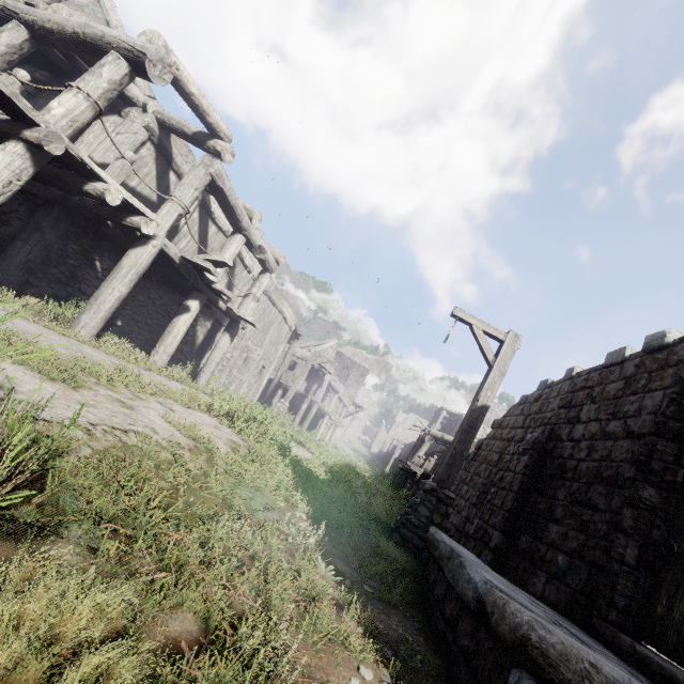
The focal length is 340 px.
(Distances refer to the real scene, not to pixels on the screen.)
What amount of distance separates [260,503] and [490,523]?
626 centimetres

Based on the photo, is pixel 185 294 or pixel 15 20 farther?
pixel 185 294

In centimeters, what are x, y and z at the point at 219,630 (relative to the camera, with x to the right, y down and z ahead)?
(-62, 146, 174)

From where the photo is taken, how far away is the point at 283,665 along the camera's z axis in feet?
5.59

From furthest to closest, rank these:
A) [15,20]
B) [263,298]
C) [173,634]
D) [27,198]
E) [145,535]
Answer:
[263,298] → [27,198] → [15,20] → [145,535] → [173,634]

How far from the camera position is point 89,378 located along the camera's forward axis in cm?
389

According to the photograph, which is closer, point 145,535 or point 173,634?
point 173,634

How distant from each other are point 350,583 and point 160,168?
1026 centimetres

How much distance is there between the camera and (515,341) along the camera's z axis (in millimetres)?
7227

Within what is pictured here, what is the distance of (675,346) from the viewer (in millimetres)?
5609

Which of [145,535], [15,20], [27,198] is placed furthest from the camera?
[27,198]

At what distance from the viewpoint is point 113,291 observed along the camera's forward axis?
6.53 metres

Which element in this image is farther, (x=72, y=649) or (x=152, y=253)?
(x=152, y=253)

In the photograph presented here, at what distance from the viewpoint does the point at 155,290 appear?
1052 cm

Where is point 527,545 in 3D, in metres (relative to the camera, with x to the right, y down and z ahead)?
(3.55, 3.90, 6.55)

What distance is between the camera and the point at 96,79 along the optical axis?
523 centimetres

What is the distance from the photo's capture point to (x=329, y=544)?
3988mm

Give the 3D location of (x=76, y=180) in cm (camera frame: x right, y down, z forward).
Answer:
(-435, -265, 560)

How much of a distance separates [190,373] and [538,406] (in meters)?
11.3

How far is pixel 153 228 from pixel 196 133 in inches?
118

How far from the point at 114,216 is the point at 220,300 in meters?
3.62

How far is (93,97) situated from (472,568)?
311 inches

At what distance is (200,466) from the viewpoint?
3.15 metres
